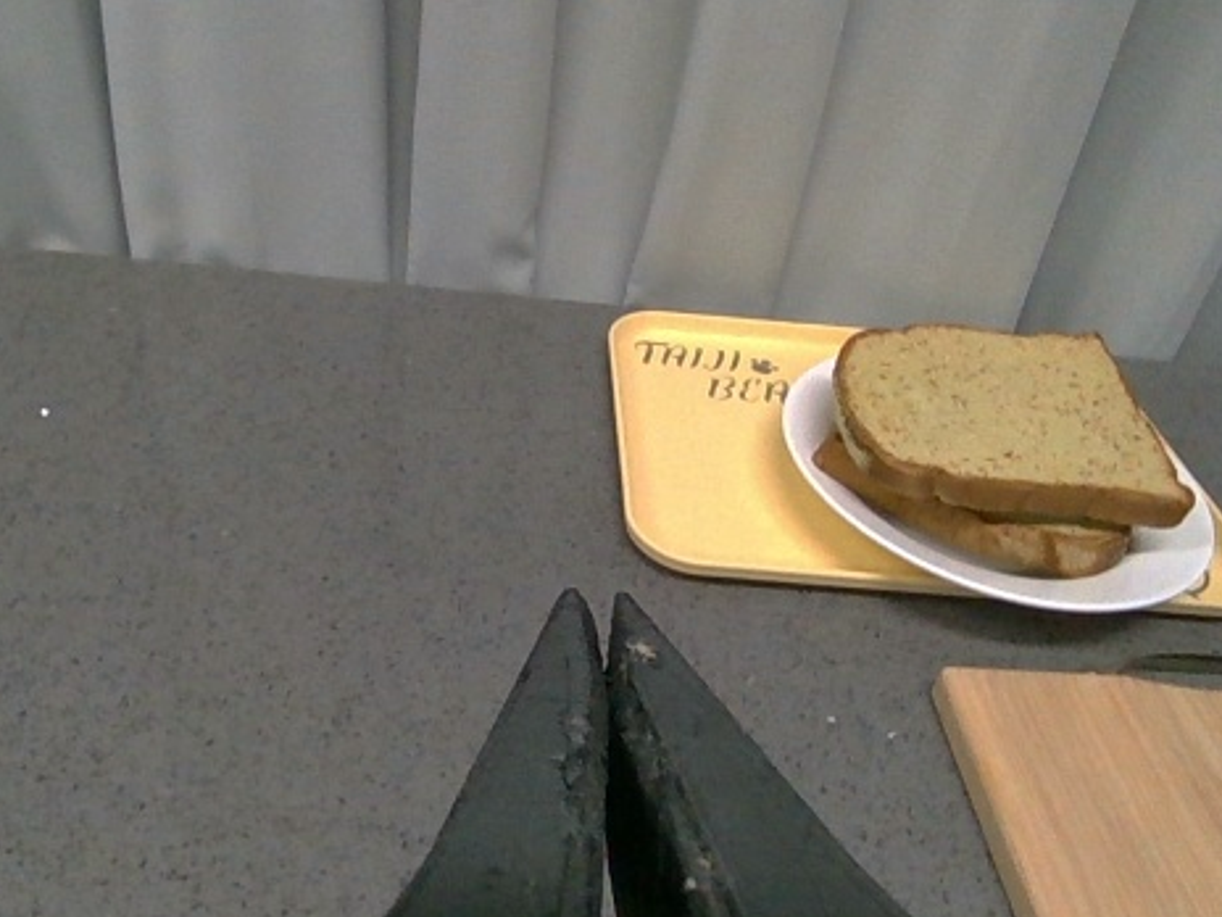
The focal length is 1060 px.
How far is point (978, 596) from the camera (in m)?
0.488
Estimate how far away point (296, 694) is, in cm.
41.2
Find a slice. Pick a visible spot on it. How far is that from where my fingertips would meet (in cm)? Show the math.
Where the fingertips would meet: pixel (592, 626), depth: about 10.2 cm
Slice: pixel (965, 417), depth: about 48.1 cm
Forward = object depth - fingertip depth = 48.1 - 10.2 = 37.9 cm
Right of the fingertips: about 21.0 cm
Down from the fingertips: about -2.6 cm
Straight-line distance = sqrt(forward^2 + right^2 + down^2) = sqrt(37.9^2 + 21.0^2 + (-2.6)^2) = 43.4 cm
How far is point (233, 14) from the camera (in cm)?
59.9
